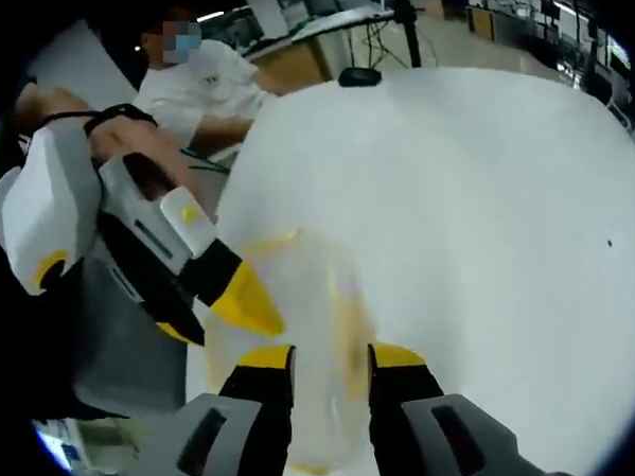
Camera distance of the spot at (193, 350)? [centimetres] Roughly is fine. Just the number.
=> 24
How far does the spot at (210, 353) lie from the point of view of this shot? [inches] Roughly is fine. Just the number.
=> 9
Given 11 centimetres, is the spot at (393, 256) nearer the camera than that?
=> No
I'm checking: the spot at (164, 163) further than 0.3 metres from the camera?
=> No
